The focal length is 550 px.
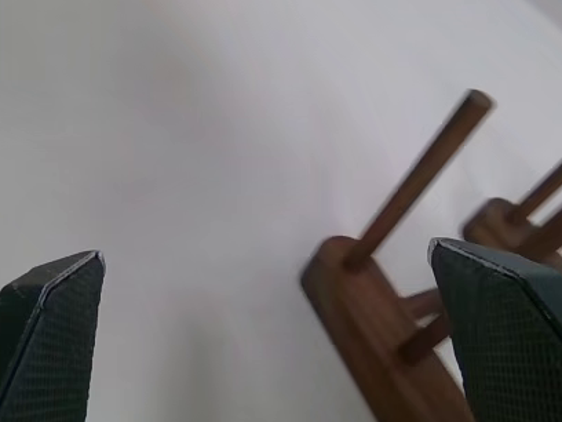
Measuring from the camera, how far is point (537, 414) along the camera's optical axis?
0.073 meters

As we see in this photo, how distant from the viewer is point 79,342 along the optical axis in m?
0.083

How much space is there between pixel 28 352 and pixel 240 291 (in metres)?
0.146

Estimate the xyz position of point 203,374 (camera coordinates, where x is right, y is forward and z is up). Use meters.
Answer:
(-0.026, 0.177, -0.054)

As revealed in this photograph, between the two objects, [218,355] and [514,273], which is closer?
[514,273]

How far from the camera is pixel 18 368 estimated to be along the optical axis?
0.197 feet

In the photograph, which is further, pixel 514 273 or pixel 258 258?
pixel 258 258

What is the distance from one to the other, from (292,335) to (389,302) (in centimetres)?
3.8

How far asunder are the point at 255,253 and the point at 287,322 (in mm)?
32

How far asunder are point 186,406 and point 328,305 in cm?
6.6

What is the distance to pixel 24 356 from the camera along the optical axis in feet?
0.201

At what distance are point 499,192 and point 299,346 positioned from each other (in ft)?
0.512

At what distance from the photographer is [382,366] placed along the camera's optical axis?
0.624 feet

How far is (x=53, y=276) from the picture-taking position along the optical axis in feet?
0.256

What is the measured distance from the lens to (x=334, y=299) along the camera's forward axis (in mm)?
204

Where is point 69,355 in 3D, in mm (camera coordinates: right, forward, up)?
(-32, 77, -22)

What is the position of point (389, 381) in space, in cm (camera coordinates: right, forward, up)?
(3.6, 18.8, -5.8)

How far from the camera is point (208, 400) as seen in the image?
0.172m

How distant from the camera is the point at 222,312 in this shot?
19.7 cm

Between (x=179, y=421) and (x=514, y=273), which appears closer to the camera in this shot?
(x=514, y=273)
